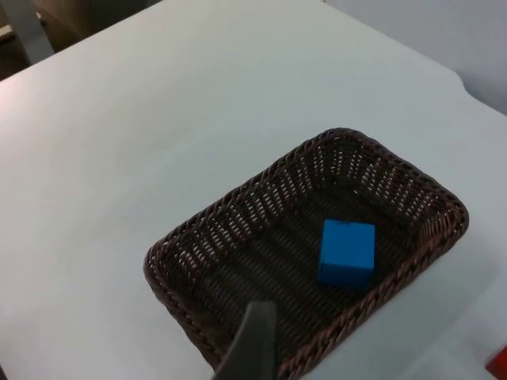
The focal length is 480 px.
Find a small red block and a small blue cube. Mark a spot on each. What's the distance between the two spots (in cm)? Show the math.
Small red block: at (497, 367), depth ≈ 44.3 cm
Small blue cube: at (347, 245), depth ≈ 47.4 cm
Offset across the image ≈ 16.9 cm
Depth offset = 47.4 - 44.3 = 3.1 cm
Straight-line distance = √(offset across the image² + depth offset²) = √(16.9² + 3.1²) = 17.2 cm
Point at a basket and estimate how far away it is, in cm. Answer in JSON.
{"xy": [249, 248], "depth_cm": 54.3}
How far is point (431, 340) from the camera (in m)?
0.48
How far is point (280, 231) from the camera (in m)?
0.56
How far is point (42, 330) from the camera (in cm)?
50.6
